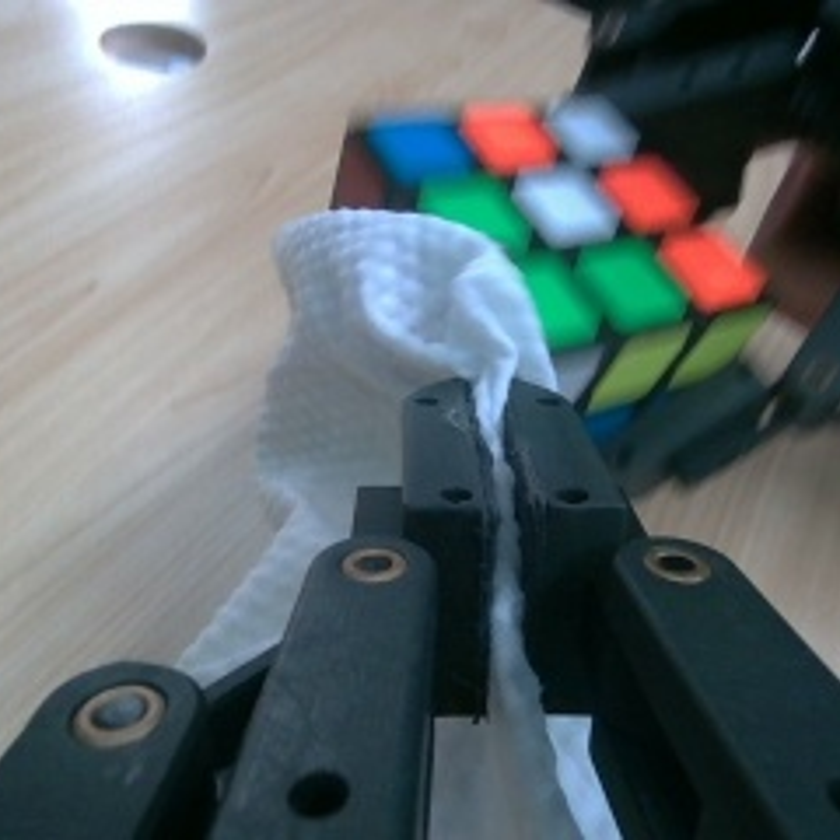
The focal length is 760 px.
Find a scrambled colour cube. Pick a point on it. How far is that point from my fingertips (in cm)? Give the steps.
Where the fingertips would meet: pixel (478, 464), depth: about 11.2 cm
Scrambled colour cube: pixel (561, 225), depth: about 12.3 cm
Forward = object depth - fingertip depth = 12.3 - 11.2 = 1.1 cm
Right of the fingertips: about 1.4 cm
Down from the fingertips: about -3.8 cm
Distance = sqrt(forward^2 + right^2 + down^2) = sqrt(1.1^2 + 1.4^2 + (-3.8)^2) = 4.2 cm
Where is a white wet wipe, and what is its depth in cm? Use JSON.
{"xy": [386, 369], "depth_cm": 11.4}
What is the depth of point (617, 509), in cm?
7.4
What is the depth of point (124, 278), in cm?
26.4
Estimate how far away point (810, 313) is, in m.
0.20
